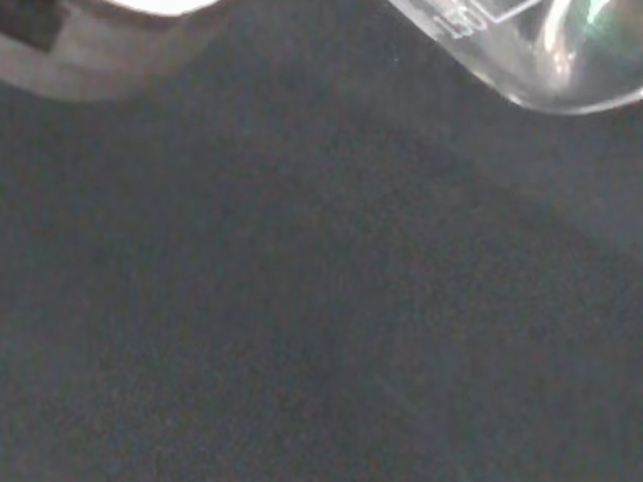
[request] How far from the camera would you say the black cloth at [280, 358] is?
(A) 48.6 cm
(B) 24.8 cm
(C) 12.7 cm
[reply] B
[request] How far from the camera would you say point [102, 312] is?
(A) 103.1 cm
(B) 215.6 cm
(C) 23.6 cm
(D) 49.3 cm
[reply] C
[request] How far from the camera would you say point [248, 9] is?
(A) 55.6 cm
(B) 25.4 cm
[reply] B
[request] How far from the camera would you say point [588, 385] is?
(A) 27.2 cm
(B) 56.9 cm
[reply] A
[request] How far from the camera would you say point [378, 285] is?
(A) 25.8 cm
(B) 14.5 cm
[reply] A
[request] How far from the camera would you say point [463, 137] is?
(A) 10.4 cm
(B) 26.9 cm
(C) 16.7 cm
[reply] B
